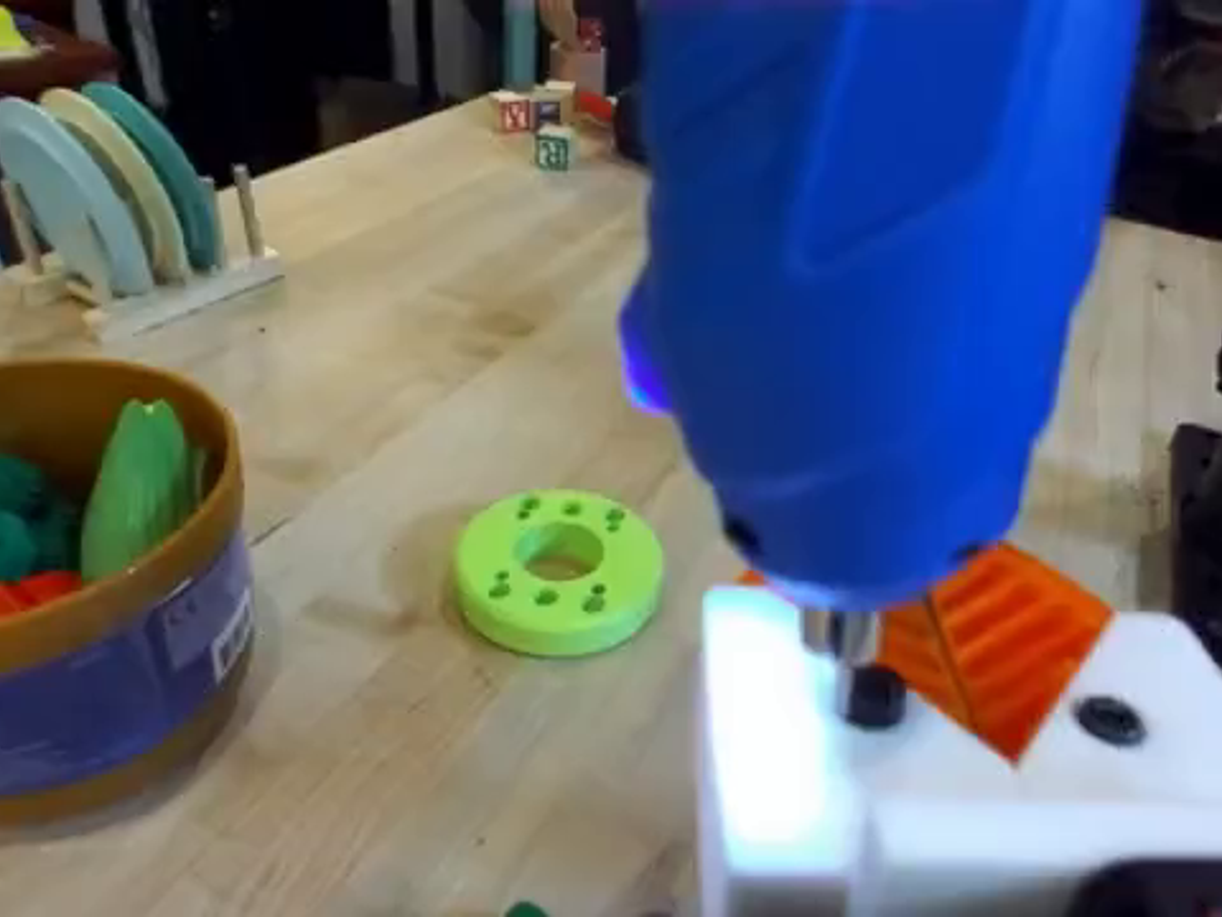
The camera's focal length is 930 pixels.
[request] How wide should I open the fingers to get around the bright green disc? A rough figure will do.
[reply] 84 millimeters or so.
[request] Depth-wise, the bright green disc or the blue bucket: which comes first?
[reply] The blue bucket is nearer the lens.
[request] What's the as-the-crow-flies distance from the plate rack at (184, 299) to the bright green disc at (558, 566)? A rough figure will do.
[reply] ~316 millimeters
